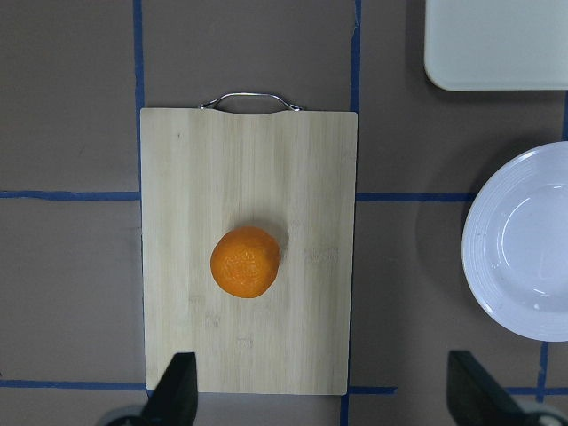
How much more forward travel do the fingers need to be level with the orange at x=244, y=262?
0.246 m
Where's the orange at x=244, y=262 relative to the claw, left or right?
left
